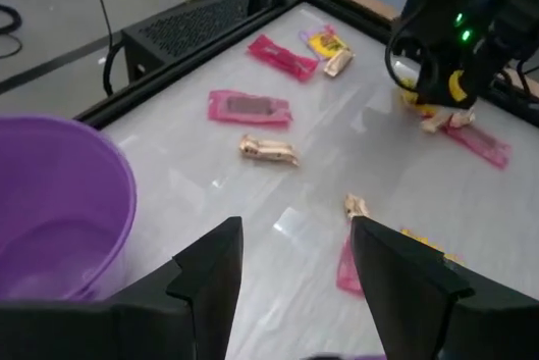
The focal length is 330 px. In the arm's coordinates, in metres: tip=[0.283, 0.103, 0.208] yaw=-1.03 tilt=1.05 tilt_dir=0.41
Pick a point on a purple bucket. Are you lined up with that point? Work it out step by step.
Purple bucket: pixel (37, 186)
Spot straight below the gripper: below the image
Gap right in the image ≈ -0.167 m
Gap up in the image ≈ 0.108 m
Image right, in the arm's axes = (cos(yaw), sin(yaw)) = (cos(-1.03), sin(-1.03)) = (0.515, -0.857)
Image up, in the arm's axes = (-sin(yaw), cos(yaw)) = (0.857, 0.515)
Move = gap right · image right + gap up · image up = -0.167 · (0.515, -0.857) + 0.108 · (0.857, 0.515) = (0.007, 0.199) m
Target = tip + move = (0.283, 0.103) + (0.007, 0.199) = (0.290, 0.302) m
Distance to move = √(0.007² + 0.199²) = 0.199 m
Lined up (within 0.02 m)? 0.199 ≥ 0.02, so no
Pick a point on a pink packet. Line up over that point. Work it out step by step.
Pink packet: pixel (236, 106)
Spot straight below the gripper: below the image
Gap right in the image ≈ -0.009 m
Gap up in the image ≈ 0.301 m
Image right, in the arm's axes = (cos(yaw), sin(yaw)) = (cos(-1.03), sin(-1.03)) = (0.515, -0.857)
Image up, in the arm's axes = (-sin(yaw), cos(yaw)) = (0.857, 0.515)
Move = gap right · image right + gap up · image up = -0.009 · (0.515, -0.857) + 0.301 · (0.857, 0.515) = (0.253, 0.163) m
Target = tip + move = (0.283, 0.103) + (0.253, 0.163) = (0.536, 0.266) m
Distance to move = √(0.253² + 0.163²) = 0.301 m
Lined up already (within 0.02 m)? 0.301 ≥ 0.02, so no
